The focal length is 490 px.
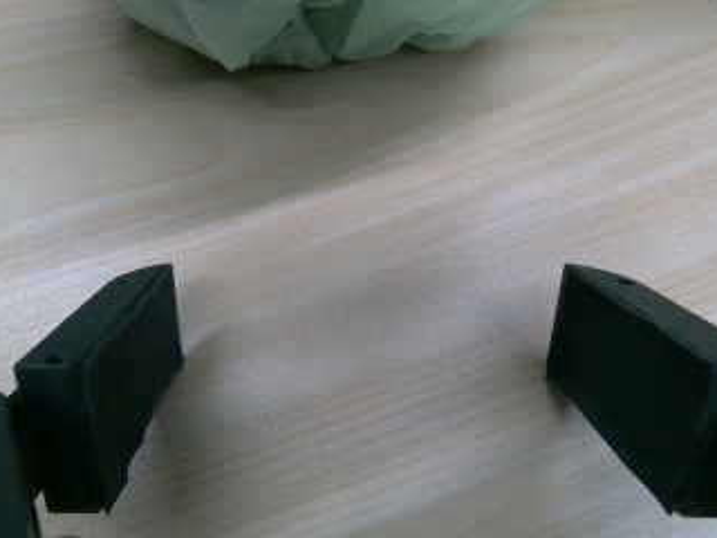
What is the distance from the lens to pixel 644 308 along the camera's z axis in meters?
0.075

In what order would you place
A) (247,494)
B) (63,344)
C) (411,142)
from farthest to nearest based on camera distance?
1. (411,142)
2. (247,494)
3. (63,344)

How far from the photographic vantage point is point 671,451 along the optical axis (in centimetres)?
6.9

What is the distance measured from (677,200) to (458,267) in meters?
0.061

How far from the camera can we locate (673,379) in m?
0.068

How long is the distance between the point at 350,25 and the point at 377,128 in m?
0.027

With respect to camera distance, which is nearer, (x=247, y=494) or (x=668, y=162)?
(x=247, y=494)

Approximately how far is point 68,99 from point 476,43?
4.86 inches

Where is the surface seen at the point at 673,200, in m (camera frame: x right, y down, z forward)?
(0.079, -0.017, 0.128)

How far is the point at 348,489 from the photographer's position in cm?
9.1

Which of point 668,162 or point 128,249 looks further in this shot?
point 668,162

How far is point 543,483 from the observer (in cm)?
9.4

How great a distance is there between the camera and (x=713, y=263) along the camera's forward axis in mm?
120

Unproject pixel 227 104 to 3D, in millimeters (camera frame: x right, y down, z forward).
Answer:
(-38, -47, 135)

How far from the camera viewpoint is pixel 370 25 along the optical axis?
121mm

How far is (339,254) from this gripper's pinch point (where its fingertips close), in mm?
12

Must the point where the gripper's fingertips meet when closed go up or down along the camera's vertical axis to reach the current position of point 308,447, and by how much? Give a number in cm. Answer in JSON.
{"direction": "down", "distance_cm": 2.8}

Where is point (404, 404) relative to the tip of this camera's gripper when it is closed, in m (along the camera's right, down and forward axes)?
(0.007, 0.021, -0.014)

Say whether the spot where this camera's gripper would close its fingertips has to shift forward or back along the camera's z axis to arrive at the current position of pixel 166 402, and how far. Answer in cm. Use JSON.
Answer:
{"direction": "back", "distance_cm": 1.7}

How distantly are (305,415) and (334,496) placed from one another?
16 mm

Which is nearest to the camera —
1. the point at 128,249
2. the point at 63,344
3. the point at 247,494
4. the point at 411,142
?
the point at 63,344

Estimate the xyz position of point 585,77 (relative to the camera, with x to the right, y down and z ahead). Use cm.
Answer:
(6.7, -5.7, 14.9)

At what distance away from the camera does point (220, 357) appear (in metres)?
0.101

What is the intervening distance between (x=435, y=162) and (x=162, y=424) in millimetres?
91

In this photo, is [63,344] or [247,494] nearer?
[63,344]

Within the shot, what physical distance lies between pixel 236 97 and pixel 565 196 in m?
0.093

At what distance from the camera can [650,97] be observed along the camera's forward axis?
5.74 inches
